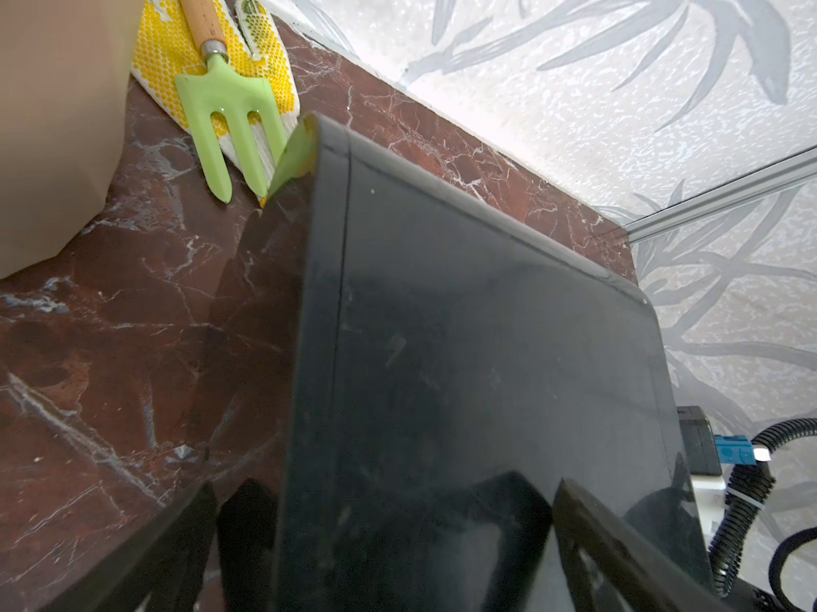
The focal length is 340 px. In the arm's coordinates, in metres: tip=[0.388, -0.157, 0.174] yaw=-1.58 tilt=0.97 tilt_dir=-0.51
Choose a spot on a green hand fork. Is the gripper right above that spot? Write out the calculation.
Green hand fork: pixel (223, 92)
Where the gripper would land: (382, 498)
Error right in the picture ≈ -0.048 m
Error up in the picture ≈ 0.243 m
Picture right, in the arm's axes = (cos(yaw), sin(yaw)) = (cos(-1.58), sin(-1.58)) = (-0.009, -1.000)
Picture up, in the arm's axes = (-sin(yaw), cos(yaw)) = (1.000, -0.009)
Move = error right × picture right + error up × picture up = -0.048 × (-0.009, -1.000) + 0.243 × (1.000, -0.009) = (0.243, 0.046) m
Goal = tip + move = (0.388, -0.157) + (0.243, 0.046) = (0.631, -0.111) m
Distance to move = √(0.243² + 0.046²) = 0.247 m
Lined up (within 0.02 m)? 0.247 ≥ 0.02, so no
